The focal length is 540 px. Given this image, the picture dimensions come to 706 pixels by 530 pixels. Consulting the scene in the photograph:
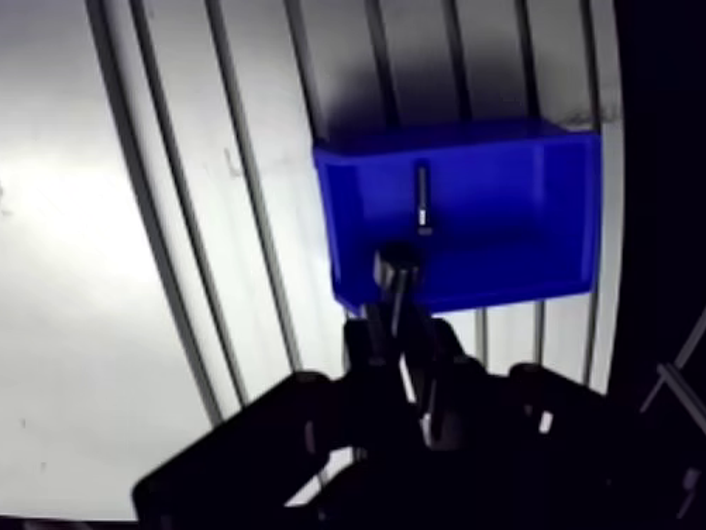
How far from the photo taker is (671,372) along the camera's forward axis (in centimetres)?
158.8

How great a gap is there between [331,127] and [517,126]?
0.121 metres

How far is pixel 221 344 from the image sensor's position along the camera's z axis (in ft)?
1.359

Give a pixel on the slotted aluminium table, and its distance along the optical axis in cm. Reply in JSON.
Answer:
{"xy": [197, 171], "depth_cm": 35.4}

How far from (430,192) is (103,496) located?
0.425 m

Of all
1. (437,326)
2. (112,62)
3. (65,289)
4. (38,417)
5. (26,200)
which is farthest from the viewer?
(38,417)

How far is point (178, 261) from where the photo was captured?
38.3 centimetres

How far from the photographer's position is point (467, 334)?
16.48 inches

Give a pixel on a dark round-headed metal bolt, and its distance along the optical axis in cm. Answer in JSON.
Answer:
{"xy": [398, 264], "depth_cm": 16.5}

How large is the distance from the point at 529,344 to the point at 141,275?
30.9 centimetres

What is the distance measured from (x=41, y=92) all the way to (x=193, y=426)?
0.964 feet

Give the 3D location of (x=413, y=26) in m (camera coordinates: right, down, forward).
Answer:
(0.042, -0.154, 0.324)

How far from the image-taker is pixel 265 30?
0.319 meters

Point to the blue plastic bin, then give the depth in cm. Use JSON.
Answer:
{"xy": [506, 226], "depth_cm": 38.0}

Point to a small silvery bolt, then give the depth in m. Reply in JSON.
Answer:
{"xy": [423, 199], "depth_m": 0.360}

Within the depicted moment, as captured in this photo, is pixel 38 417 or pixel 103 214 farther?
pixel 38 417

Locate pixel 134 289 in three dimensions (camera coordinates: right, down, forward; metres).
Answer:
(-0.160, 0.018, 0.376)

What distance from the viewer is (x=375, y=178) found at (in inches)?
14.25

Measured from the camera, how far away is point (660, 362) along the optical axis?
1.604 meters

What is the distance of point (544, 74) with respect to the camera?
34.0cm
